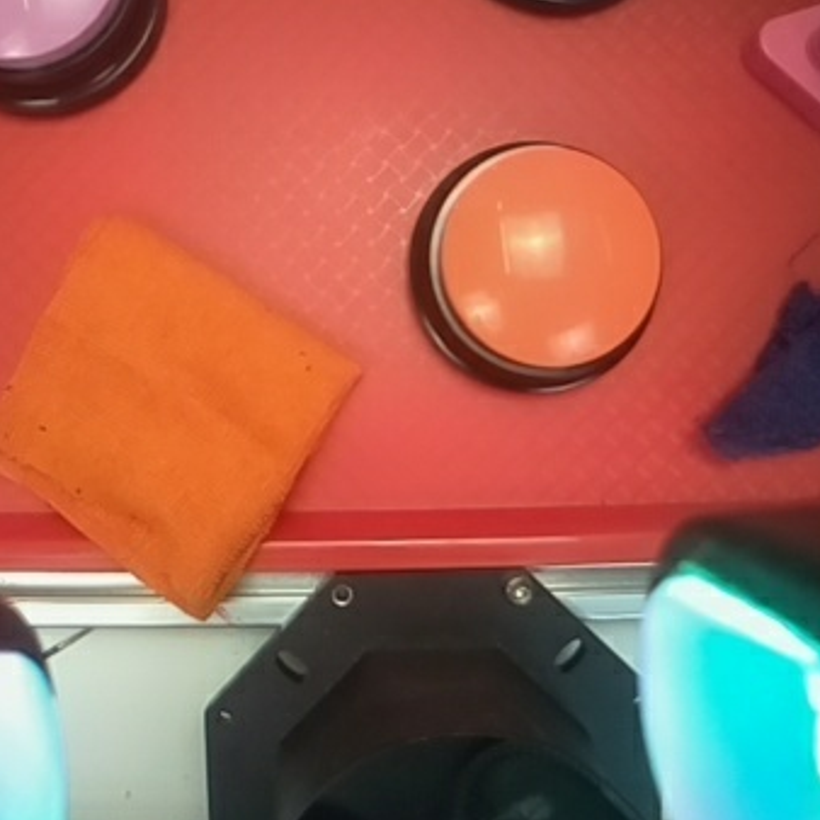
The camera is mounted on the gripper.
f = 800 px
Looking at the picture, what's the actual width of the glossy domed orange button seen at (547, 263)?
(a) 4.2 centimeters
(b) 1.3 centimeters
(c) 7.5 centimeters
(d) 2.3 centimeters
(c)
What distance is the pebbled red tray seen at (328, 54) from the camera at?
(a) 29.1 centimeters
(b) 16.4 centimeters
(a)
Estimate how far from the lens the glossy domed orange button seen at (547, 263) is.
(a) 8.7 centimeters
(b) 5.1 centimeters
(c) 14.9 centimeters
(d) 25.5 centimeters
(d)
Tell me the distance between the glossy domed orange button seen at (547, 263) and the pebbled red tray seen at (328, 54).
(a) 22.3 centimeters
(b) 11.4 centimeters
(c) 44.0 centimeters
(b)
